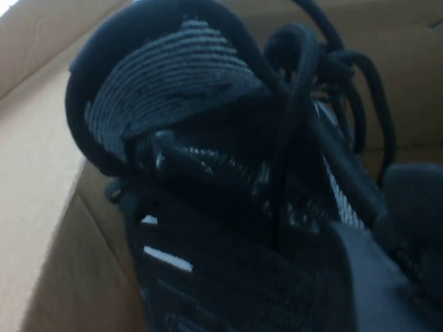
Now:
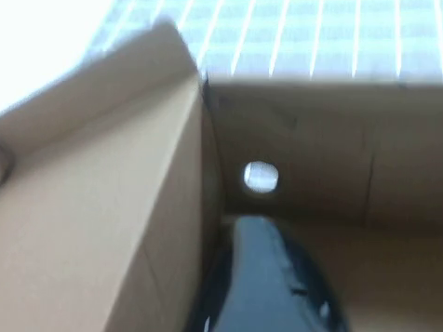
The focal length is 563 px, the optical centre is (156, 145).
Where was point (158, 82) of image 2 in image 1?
[89, 18]
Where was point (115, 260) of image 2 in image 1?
[50, 218]
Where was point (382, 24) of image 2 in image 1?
out of view
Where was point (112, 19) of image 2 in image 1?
out of view
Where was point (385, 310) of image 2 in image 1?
hidden
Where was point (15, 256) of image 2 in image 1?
out of view
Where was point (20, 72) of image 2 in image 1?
out of view
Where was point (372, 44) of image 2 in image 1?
out of view
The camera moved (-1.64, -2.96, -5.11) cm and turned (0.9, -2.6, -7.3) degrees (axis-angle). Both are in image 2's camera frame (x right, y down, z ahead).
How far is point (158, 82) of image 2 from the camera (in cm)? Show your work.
Match in image 1: (89, 18)
Lens distortion: small
Corrected for the turn = (89, 18) rotated by (-0.9, 2.6, 7.3) degrees = (131, 22)
Disparity in y = 22 - 82 = -60 px
Pixels from centre = 22 - 145 = -123 px
Depth = (focal length · move down - pixels from centre · move ahead) / disparity = (563 · (-2.96) - (-123) · (-5.11)) / (-60) = (-1666.48 - 628.53) / (-60) = -2295.01 / (-60) = 38.3 cm
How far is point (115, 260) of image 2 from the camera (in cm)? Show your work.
Match in image 1: (50, 218)
Lens distortion: small
Corrected for the turn = (50, 218) rotated by (-0.9, 2.6, 7.3) degrees = (67, 214)
Disparity in x = 67 - 115 = -48 px
Pixels from centre = 67 - 156 = -89 px
Depth = (focal length · move right - pixels from centre · move ahead) / disparity = (563 · (-1.64) - (-89) · (-5.11)) / (-48) = (-923.32 - 454.79) / (-48) = -1378.11 / (-48) = 28.7 cm
